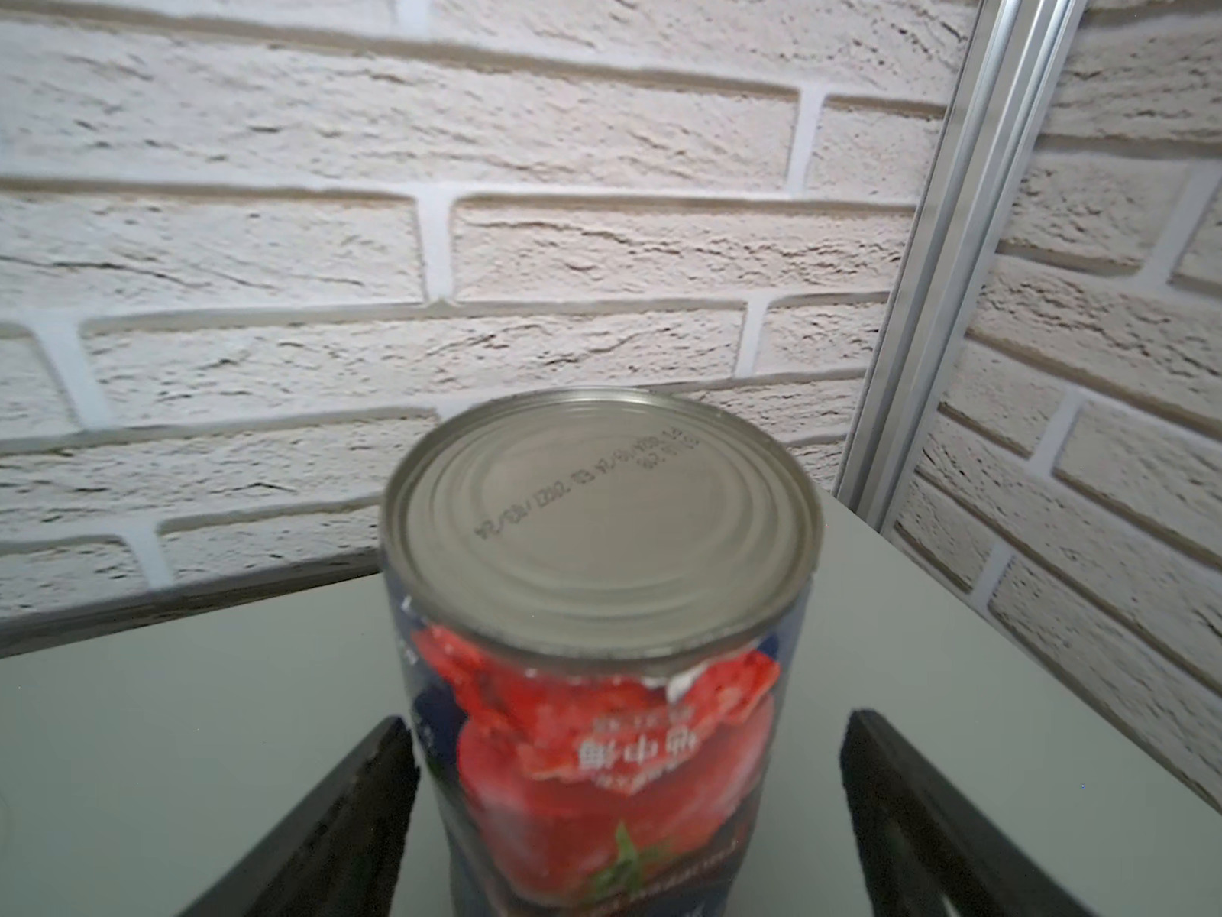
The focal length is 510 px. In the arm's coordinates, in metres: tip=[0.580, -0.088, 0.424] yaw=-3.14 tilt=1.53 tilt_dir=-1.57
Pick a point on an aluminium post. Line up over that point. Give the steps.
Aluminium post: pixel (948, 238)
Spot straight below the gripper: (611, 911)
Gap right in the image ~ 0.181 m
Gap up in the image ~ 0.246 m
Image right, in the arm's axes = (cos(yaw), sin(yaw)) = (cos(-3.14), sin(-3.14)) = (-1.000, -0.002)
Image up, in the arm's axes = (-sin(yaw), cos(yaw)) = (0.002, -1.000)
Move = gap right * image right + gap up * image up = 0.181 * (-1.000, -0.002) + 0.246 * (0.002, -1.000) = (-0.181, -0.246) m
Target = tip + move = (0.580, -0.088) + (-0.181, -0.246) = (0.399, -0.334) m
Distance to move = sqrt((-0.181)**2 + (-0.246)**2) = 0.305 m
Lined up to begin with (within 0.02 m)? 0.305 >= 0.02, so no
